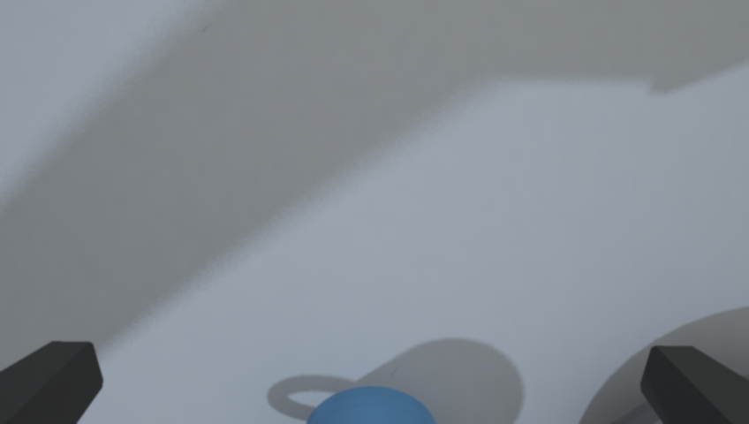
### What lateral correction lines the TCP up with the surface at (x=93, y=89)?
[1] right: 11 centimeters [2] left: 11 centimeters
2

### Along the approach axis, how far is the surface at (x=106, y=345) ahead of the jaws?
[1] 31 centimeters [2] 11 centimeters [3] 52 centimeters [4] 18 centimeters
2

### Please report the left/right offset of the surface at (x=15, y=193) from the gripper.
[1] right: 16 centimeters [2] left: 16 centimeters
2

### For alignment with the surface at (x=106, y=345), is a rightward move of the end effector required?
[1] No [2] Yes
1

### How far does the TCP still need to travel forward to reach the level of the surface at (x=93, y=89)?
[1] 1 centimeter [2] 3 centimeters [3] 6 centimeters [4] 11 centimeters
4

